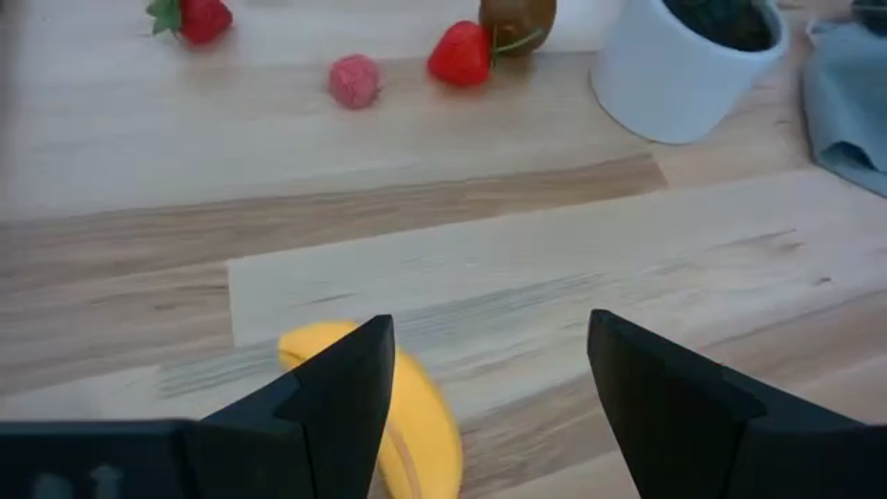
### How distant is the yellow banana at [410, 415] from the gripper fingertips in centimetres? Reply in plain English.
About 7.5 cm straight-line.

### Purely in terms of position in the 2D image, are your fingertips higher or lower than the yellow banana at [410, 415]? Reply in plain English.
In the 2D image, the fingertips appear higher than the yellow banana at [410, 415].

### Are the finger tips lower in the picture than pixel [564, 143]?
Yes.

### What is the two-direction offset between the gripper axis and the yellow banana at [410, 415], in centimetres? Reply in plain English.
It's 2.4 cm left and 5.9 cm down in the gripper's frame.

